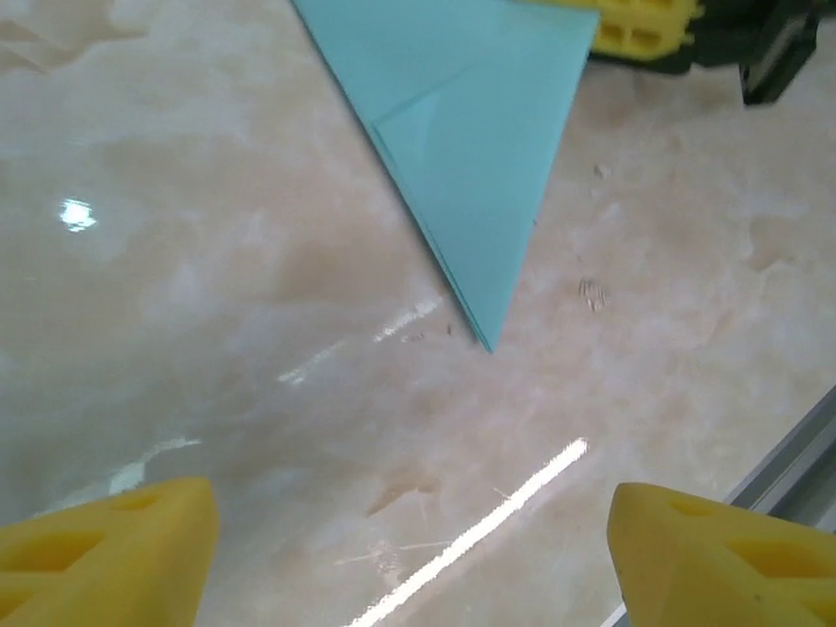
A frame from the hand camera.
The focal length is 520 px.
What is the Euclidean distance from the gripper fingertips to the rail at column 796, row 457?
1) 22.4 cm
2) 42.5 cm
1) 22.4 cm
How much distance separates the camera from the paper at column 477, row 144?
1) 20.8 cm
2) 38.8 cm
1) 20.8 cm
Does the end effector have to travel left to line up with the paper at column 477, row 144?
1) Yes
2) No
2) No
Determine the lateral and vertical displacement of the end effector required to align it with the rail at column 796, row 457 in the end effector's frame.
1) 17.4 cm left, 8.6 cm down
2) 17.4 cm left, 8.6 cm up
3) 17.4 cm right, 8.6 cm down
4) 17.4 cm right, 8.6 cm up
3) 17.4 cm right, 8.6 cm down
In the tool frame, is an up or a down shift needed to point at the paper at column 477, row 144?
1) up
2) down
1) up
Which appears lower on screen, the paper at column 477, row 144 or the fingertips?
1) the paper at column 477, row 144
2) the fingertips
2) the fingertips
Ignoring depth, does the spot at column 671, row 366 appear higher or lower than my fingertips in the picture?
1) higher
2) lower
1) higher
